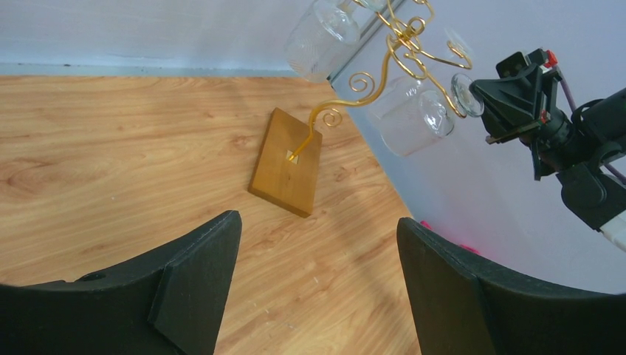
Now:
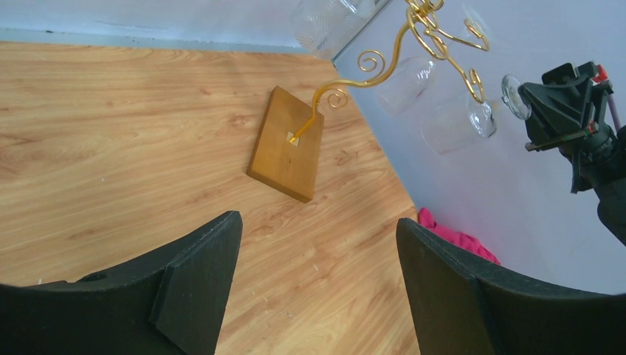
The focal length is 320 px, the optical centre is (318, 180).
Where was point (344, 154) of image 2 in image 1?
[343, 171]
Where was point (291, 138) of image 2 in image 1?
[290, 156]
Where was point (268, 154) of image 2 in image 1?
[268, 172]
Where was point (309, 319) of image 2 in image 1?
[310, 330]
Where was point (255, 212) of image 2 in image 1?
[256, 227]
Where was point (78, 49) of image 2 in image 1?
[92, 79]
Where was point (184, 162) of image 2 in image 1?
[188, 181]
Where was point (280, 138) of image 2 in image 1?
[280, 156]
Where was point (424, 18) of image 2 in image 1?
[407, 42]
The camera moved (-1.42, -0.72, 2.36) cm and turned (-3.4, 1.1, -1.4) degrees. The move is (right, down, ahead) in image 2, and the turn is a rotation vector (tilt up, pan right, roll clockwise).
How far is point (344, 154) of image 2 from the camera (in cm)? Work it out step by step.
In image 1: (343, 171)
Lens distortion: small
Corrected for the turn = (343, 171) rotated by (3.4, -1.1, 1.4) degrees = (337, 153)
Disparity in x = 337 - 344 = -7 px, too small to triangulate
Estimated depth ~ 69.4 cm
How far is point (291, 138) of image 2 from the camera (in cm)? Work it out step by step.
In image 1: (290, 156)
Lens distortion: small
Corrected for the turn = (290, 156) rotated by (3.4, -1.1, 1.4) degrees = (284, 136)
Disparity in x = 284 - 291 = -7 px, too small to triangulate
Estimated depth ~ 58.1 cm
